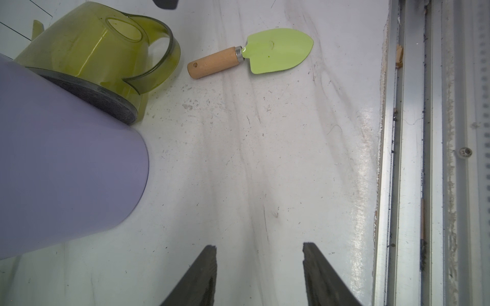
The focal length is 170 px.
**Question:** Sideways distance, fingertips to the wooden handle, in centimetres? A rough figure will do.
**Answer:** Left 4 cm.

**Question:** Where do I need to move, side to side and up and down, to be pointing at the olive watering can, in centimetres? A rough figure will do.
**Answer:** Left 19 cm, up 10 cm.

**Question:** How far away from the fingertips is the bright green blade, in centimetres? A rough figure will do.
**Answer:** Around 24 cm.

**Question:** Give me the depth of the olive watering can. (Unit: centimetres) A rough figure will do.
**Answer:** Around 20 cm.

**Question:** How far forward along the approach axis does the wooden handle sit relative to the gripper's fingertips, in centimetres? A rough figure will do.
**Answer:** Around 21 cm.

